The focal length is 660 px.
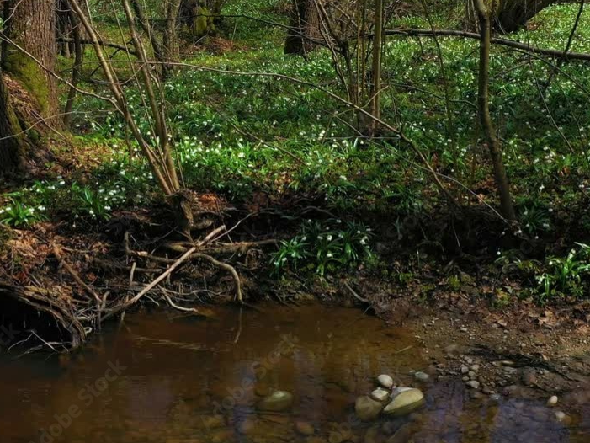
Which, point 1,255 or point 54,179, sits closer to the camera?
point 1,255

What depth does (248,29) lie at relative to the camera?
69.3 ft

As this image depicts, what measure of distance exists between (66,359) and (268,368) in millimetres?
1714

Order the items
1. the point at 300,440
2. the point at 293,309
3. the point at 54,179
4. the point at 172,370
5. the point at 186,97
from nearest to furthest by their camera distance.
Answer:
the point at 300,440 < the point at 172,370 < the point at 293,309 < the point at 54,179 < the point at 186,97

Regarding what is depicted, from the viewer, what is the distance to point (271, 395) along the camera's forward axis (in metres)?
4.90

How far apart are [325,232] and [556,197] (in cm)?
228

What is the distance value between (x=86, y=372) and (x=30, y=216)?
7.24 feet

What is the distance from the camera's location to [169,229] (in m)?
6.79

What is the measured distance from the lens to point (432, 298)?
19.9 ft

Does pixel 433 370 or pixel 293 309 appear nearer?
pixel 433 370

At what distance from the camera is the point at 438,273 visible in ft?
20.6

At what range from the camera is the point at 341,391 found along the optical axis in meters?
4.92

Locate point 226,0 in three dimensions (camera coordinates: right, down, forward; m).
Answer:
(-2.55, -8.26, 24.79)

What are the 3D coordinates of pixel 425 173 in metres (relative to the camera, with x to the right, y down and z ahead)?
(1.38, -0.51, 7.01)

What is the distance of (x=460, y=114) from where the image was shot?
8.47 m

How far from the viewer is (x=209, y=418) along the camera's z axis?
4.65 meters

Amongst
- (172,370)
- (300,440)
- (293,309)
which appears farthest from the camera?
(293,309)

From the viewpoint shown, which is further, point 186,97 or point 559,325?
point 186,97

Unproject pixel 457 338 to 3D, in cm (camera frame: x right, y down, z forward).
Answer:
(135, 98, 551)

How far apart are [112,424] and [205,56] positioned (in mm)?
12739

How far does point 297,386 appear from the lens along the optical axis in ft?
16.4

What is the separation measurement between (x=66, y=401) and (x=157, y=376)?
2.29 feet

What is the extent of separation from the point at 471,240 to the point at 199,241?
2.67 meters
